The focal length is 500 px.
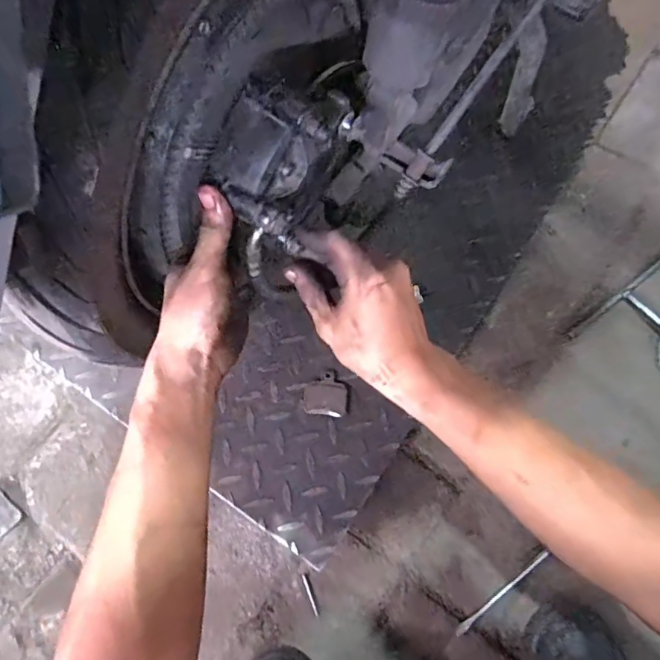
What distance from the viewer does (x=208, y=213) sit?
308 millimetres

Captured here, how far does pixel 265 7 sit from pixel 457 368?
0.255 m

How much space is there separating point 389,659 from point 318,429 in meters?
0.247

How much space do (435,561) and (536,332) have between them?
0.995 feet

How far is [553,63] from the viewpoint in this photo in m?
0.741

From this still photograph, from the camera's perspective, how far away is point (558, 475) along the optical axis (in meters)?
0.312

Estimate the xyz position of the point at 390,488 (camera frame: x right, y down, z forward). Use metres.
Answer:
(0.066, 0.180, 0.559)

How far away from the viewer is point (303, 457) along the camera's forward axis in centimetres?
55.2

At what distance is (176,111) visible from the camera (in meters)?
0.301

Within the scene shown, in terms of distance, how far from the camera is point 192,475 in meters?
0.294

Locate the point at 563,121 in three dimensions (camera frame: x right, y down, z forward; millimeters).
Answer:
(330, -295, 750)

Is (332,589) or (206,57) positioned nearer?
(206,57)

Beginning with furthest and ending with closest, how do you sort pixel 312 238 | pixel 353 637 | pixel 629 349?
pixel 629 349 > pixel 353 637 > pixel 312 238

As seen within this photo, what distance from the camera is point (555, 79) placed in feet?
2.454

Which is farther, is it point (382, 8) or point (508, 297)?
point (508, 297)

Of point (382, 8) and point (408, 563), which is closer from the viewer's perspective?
point (382, 8)

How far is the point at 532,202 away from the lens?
715 mm

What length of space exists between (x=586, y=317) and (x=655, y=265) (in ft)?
0.435

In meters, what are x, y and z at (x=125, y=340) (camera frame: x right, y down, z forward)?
(-0.150, 0.009, 0.357)

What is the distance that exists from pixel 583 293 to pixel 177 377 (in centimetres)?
55.7

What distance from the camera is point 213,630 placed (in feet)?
1.634

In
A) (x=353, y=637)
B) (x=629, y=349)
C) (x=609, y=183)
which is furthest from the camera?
(x=609, y=183)

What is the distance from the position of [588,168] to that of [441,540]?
0.550m
